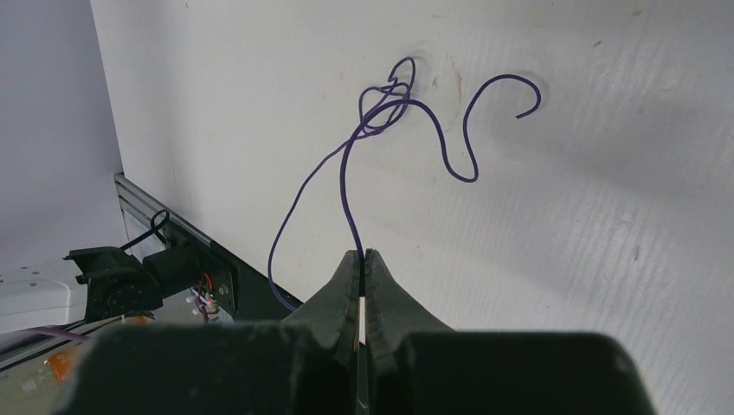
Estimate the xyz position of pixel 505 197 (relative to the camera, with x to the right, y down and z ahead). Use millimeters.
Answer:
(83, -5, 218)

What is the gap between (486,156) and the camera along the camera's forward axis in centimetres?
22.0

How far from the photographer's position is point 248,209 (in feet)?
1.343

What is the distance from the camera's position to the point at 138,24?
0.460 m

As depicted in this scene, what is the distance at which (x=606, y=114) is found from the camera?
0.574 feet

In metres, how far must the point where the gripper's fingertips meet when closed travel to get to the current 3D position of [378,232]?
0.143

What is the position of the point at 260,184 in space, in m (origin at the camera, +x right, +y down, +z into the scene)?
(-0.106, -0.022, 0.382)

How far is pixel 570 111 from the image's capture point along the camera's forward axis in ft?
0.605

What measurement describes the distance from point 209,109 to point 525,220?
1.130ft

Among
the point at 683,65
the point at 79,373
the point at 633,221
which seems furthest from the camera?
the point at 633,221

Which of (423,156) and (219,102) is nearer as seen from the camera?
(423,156)

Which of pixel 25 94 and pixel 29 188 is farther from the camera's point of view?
pixel 29 188

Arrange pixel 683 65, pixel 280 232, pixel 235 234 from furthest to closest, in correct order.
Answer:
1. pixel 235 234
2. pixel 280 232
3. pixel 683 65

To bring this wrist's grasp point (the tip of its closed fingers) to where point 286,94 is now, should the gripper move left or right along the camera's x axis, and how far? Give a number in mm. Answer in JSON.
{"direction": "left", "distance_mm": 64}

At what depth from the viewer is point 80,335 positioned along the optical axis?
431mm

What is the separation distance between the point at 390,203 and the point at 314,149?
0.085 metres

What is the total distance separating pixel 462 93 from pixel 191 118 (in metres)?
0.341

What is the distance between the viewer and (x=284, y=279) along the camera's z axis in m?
0.402

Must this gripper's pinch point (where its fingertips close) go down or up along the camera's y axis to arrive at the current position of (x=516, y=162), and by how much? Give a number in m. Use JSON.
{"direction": "up", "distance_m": 0.042}

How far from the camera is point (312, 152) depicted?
12.47 inches

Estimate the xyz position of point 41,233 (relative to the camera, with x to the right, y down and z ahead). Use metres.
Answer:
(-0.577, 0.052, 0.668)

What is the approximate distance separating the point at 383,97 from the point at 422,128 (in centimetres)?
3.7

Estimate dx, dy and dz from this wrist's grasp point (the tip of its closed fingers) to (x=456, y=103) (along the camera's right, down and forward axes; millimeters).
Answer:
(57, -79, 73)

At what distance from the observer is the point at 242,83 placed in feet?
1.163

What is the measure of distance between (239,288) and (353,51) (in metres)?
0.341

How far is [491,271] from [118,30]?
0.567m

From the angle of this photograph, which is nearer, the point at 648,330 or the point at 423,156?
the point at 648,330
